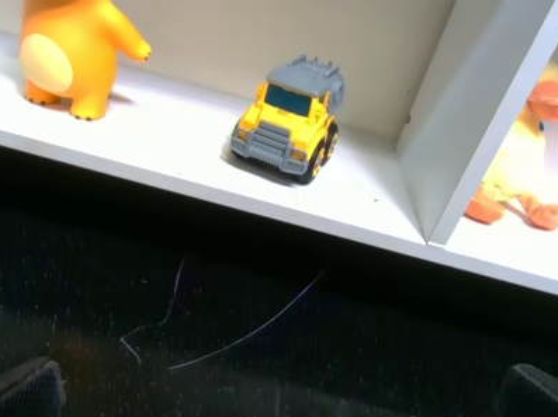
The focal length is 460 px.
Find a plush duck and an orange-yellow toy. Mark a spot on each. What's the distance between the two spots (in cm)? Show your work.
Plush duck: pixel (551, 106), depth ≈ 34.1 cm
Orange-yellow toy: pixel (76, 30), depth ≈ 29.3 cm
Offset in the image plane ≈ 34.2 cm
Depth offset = 34.1 - 29.3 = 4.8 cm
Distance = √(offset in the image plane² + depth offset²) = √(34.2² + 4.8²) = 34.5 cm
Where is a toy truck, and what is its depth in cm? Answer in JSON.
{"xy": [286, 128], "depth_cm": 29.7}
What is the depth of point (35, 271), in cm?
32.5
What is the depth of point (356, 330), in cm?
35.2
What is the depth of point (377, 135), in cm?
46.2
